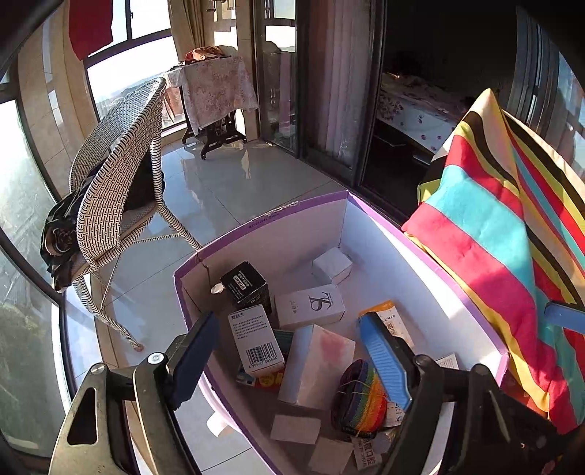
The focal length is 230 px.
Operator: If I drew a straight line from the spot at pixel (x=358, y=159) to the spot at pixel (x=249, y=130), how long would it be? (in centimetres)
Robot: 97.1
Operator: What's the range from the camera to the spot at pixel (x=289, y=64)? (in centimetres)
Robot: 108.4
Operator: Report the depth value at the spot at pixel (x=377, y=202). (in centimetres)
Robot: 115.9
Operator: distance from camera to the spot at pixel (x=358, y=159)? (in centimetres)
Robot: 108.8
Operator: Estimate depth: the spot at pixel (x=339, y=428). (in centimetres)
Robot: 16.2
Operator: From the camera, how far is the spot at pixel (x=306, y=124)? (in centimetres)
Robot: 124.6
